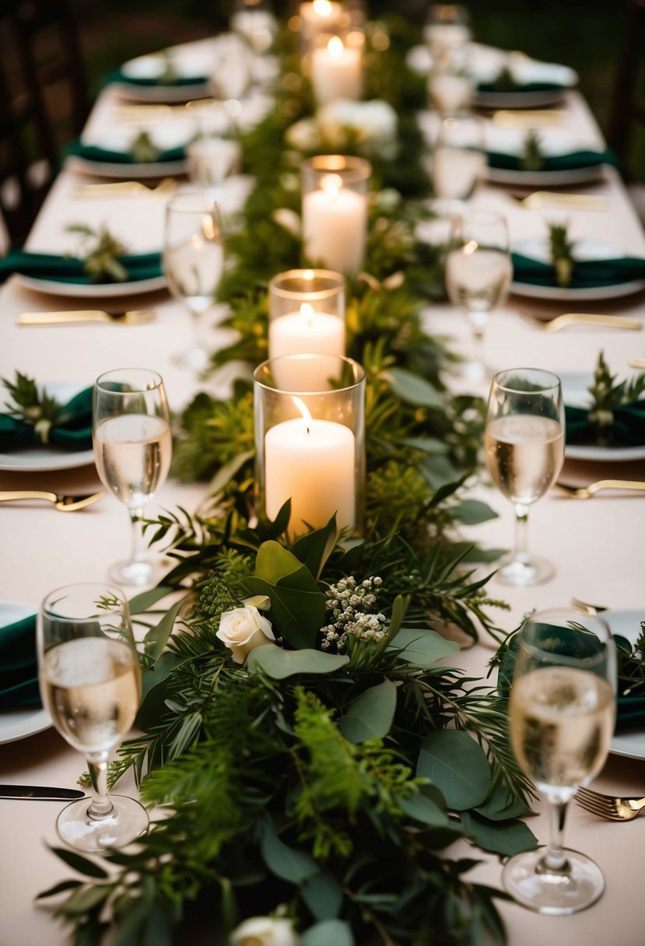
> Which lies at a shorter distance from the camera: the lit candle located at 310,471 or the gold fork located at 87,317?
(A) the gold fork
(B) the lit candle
B
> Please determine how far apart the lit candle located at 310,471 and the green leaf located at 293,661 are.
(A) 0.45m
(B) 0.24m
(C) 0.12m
B
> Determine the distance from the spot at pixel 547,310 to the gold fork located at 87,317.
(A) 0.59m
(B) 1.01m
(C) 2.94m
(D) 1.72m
A
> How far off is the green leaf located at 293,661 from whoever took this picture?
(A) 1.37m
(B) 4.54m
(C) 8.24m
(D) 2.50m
A
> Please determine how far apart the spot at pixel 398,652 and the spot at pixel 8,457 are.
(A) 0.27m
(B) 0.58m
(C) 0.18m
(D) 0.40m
B
